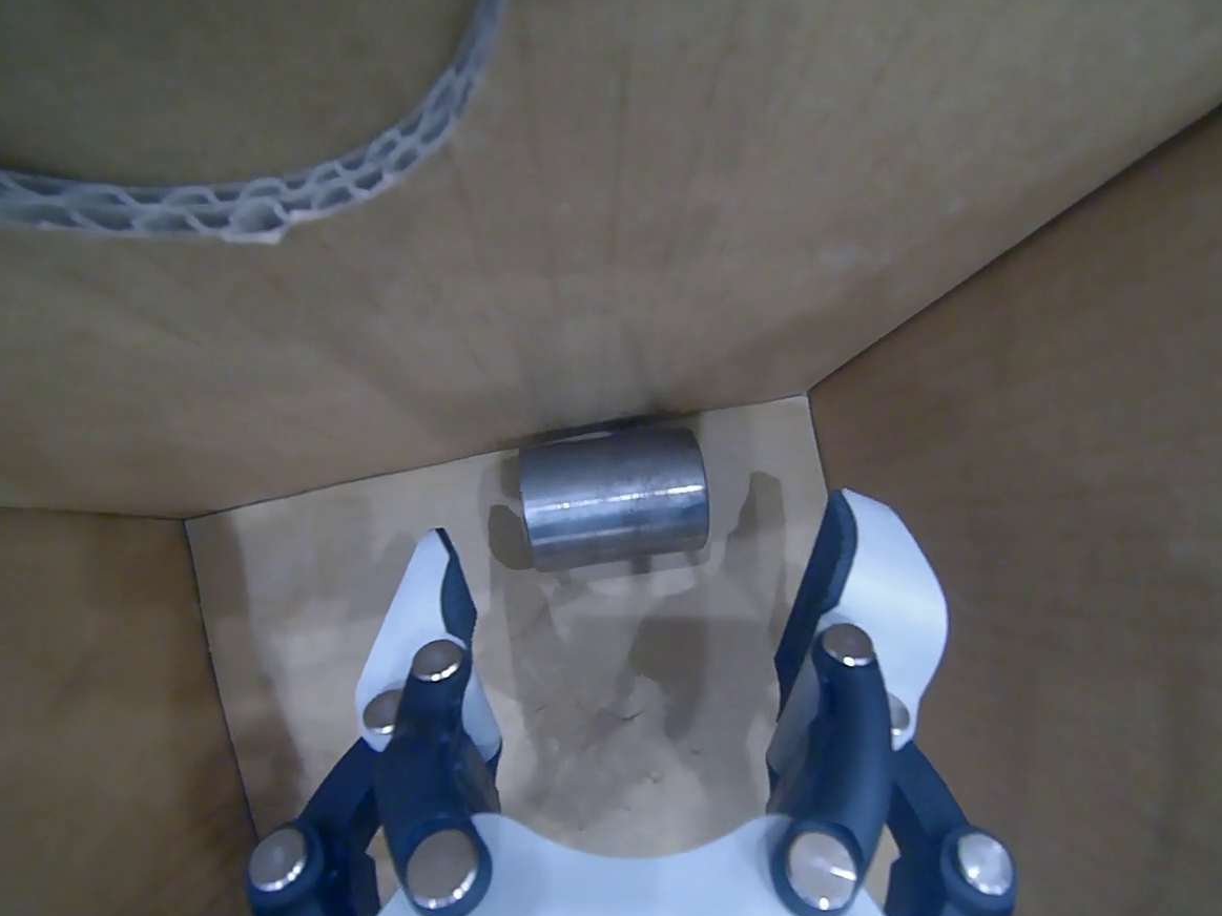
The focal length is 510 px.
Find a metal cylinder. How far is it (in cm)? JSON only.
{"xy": [613, 507], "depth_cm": 14.2}
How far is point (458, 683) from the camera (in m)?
0.08
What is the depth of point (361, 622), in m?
0.17
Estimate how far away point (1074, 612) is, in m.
0.09
